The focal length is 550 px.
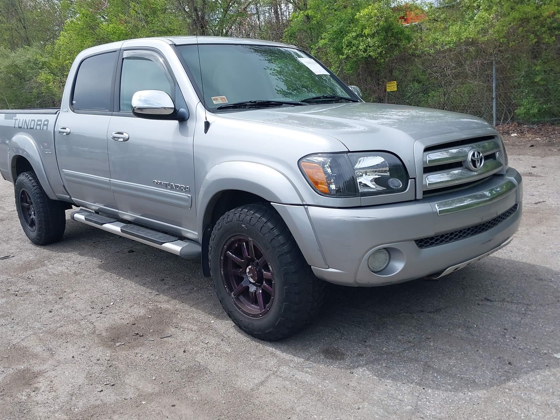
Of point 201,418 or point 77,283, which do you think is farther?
point 77,283

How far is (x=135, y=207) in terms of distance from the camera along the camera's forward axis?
4.47 m

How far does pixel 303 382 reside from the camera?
308cm

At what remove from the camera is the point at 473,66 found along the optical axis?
13.4m

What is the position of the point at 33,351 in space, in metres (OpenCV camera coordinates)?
(-1.65, 0.94, 3.63)

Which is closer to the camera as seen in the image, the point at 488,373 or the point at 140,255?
the point at 488,373

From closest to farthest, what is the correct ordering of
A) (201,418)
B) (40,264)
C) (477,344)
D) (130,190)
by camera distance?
(201,418) → (477,344) → (130,190) → (40,264)

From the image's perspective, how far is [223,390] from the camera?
10.0ft

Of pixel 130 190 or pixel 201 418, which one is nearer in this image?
pixel 201 418

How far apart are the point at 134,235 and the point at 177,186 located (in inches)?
26.5

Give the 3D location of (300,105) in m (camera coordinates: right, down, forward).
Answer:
(0.16, -0.81, 4.19)

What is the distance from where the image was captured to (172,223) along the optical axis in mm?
4188

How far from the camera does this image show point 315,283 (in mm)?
3325

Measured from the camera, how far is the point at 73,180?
5.15m

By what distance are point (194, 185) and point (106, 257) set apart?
2.28 metres

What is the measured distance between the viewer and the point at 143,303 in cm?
433

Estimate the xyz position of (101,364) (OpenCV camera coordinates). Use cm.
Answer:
(-112, 97, 341)

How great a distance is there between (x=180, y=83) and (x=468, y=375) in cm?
272

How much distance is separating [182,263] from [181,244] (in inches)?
53.5

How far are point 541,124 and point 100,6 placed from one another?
12890 mm

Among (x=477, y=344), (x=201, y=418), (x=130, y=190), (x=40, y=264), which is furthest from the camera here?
(x=40, y=264)

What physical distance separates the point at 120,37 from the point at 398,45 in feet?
27.2

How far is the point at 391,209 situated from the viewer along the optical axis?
3.04 meters
